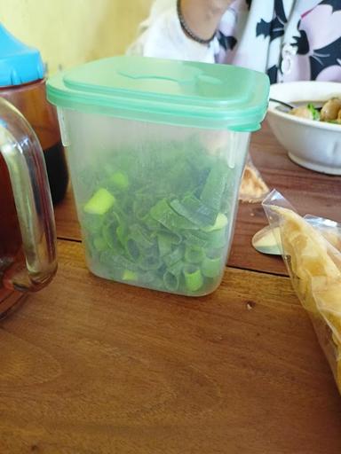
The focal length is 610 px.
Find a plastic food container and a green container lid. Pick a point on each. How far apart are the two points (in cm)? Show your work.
Plastic food container: pixel (157, 164), depth ≈ 39.7 cm
Green container lid: pixel (164, 91), depth ≈ 37.6 cm
Difference across the image ≈ 4.3 cm
Depth difference = 39.7 − 37.6 = 2.1 cm
Straight-line distance = √(difference across the image² + depth difference²) = √(4.3² + 2.1²) = 4.8 cm
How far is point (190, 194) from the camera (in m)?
0.398
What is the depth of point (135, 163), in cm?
40.0
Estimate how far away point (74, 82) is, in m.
0.386
